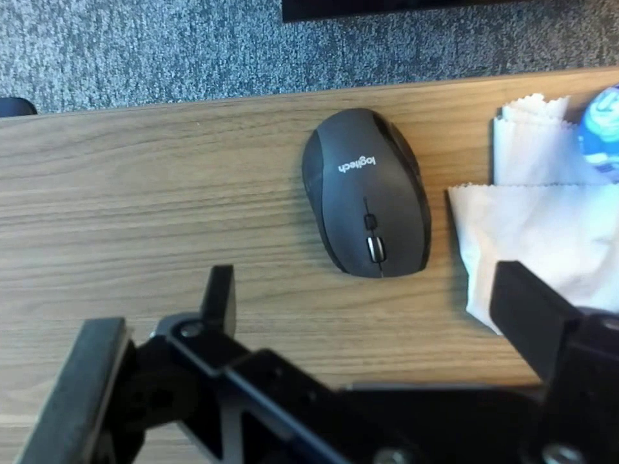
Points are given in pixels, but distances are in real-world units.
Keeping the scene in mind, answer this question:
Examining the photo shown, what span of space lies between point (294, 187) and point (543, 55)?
2.822 ft

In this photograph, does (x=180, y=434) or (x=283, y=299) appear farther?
(x=180, y=434)

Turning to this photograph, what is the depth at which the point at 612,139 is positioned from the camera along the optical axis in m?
0.25

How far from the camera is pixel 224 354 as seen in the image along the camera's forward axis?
10.3cm

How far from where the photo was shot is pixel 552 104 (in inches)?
11.05

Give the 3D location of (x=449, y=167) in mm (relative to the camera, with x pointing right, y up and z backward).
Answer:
(86, 40, -298)

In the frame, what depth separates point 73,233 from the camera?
1.067 feet

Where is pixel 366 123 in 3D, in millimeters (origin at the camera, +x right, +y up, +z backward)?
(32, 63, -275)

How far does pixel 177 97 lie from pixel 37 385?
2.618ft

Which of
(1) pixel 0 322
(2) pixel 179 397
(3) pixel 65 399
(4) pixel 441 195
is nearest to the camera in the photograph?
(3) pixel 65 399

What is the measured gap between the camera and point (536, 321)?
139 mm

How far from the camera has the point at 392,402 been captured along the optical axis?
92 millimetres

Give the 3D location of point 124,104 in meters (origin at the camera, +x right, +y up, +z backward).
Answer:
(-0.416, 0.287, -1.035)

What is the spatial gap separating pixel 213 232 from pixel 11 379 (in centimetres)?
20.0

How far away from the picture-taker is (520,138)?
282mm

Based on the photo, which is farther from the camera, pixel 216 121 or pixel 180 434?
pixel 180 434

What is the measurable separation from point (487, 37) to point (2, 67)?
1.05 meters

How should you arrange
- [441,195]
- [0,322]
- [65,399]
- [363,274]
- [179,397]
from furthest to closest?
1. [0,322]
2. [441,195]
3. [363,274]
4. [179,397]
5. [65,399]

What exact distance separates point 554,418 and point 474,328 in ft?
0.80

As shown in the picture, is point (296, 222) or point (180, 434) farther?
point (180, 434)

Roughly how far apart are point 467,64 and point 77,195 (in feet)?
2.84

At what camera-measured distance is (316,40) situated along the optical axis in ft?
3.24

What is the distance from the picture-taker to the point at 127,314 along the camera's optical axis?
332 mm
